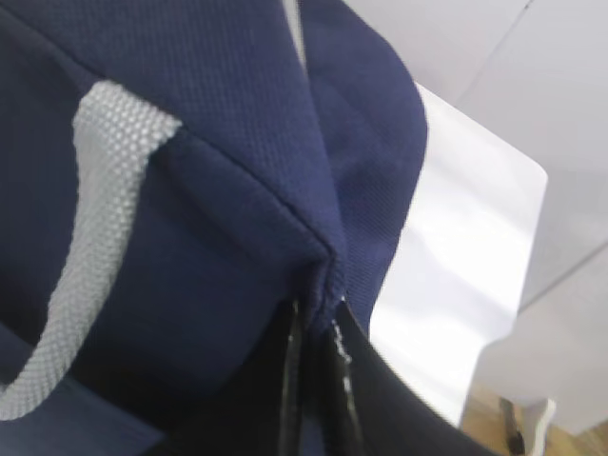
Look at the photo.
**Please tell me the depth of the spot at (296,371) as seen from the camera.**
Depth: 88 mm.

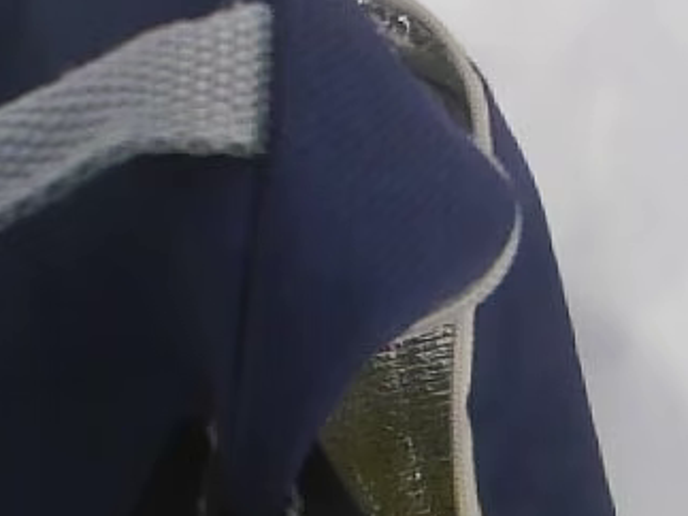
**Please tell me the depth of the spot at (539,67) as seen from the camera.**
Depth: 548 mm.

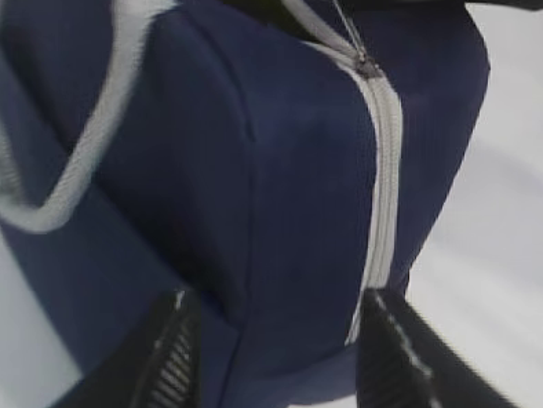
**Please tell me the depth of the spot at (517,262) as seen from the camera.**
Depth: 485 mm.

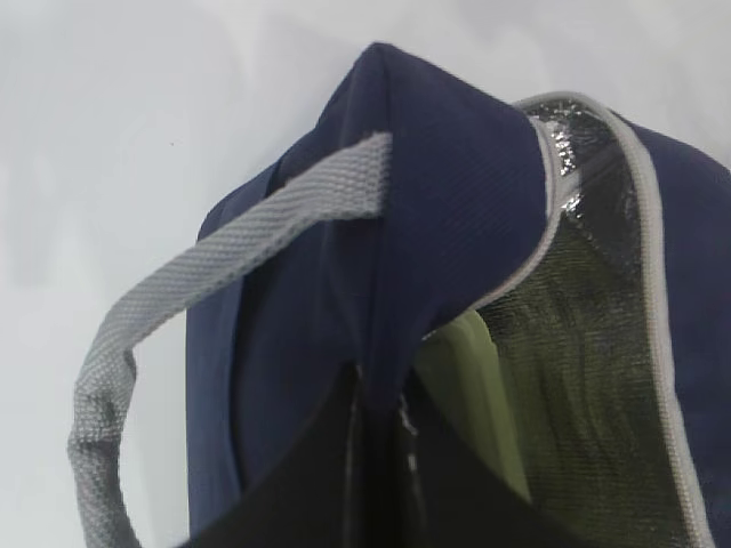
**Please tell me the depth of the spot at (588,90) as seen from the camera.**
Depth: 447 mm.

